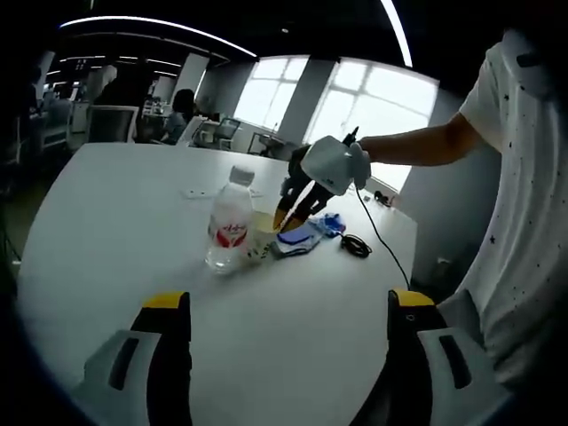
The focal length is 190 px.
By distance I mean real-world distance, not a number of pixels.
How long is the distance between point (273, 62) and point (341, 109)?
231.3cm

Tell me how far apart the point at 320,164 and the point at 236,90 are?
514.6 centimetres

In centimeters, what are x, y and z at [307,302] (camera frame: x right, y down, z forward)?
(3.2, 15.9, 30.2)

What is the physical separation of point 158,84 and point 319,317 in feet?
22.283

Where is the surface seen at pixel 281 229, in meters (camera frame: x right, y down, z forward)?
(-0.014, 0.032, 0.338)

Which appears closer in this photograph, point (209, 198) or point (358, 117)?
point (209, 198)

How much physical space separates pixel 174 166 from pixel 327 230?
0.593m

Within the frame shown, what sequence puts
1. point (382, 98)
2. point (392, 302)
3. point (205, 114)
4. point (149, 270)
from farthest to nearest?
point (205, 114), point (382, 98), point (149, 270), point (392, 302)

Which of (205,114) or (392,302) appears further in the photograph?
(205,114)

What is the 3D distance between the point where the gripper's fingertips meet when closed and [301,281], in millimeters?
238

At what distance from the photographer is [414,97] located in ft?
6.012

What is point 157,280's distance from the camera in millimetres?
213

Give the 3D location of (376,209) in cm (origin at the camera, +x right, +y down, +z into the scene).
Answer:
(65.1, -1.9, 129.4)

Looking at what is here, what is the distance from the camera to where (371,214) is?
1.070 m

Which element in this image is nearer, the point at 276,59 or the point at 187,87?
the point at 276,59

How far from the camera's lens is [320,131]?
284.2 cm

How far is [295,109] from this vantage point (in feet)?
9.868

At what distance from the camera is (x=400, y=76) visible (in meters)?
1.874

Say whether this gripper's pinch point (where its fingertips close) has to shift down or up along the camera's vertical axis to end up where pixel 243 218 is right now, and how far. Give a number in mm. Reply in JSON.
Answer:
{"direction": "up", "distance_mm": 40}

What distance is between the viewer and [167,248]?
27.6cm

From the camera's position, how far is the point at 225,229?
24.7cm

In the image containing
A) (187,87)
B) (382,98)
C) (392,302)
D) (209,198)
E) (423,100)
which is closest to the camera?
(392,302)

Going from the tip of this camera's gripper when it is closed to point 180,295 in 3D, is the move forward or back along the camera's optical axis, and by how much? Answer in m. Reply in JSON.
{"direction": "back", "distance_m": 0.041}

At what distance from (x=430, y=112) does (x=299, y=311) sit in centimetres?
280.0

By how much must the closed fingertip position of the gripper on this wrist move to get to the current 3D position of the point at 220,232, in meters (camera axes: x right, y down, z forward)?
(-0.093, -0.021, 0.124)

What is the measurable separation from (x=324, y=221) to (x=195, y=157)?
2.135ft

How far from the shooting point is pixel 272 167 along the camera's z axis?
1153 millimetres
